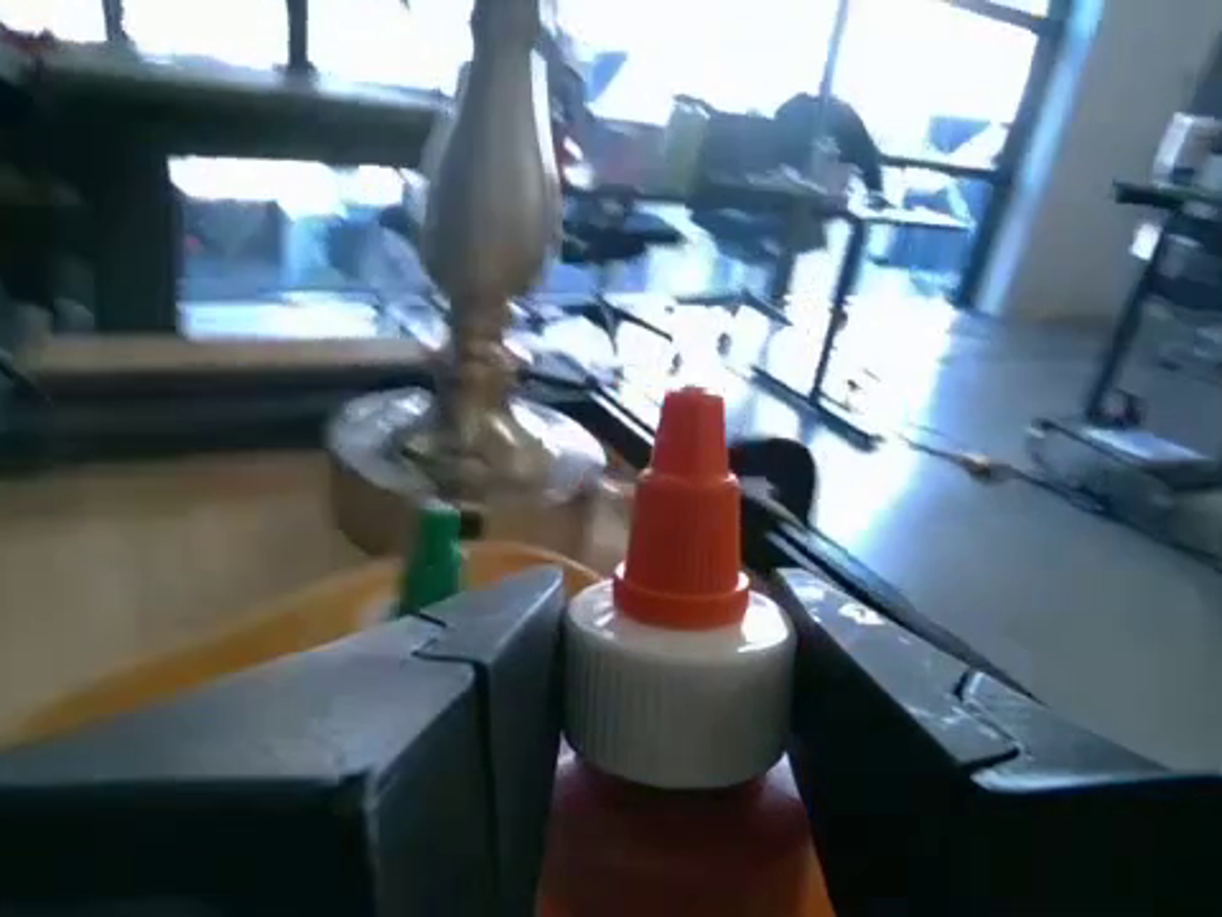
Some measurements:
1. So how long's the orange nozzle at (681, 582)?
approximately 0.027 metres
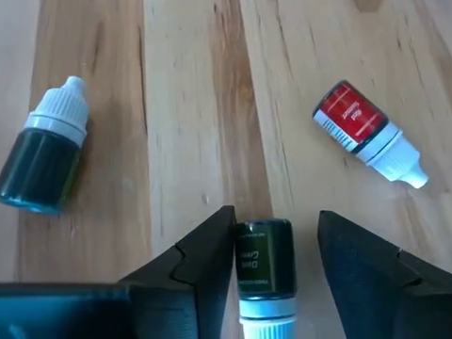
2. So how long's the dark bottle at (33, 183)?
approximately 0.048 metres
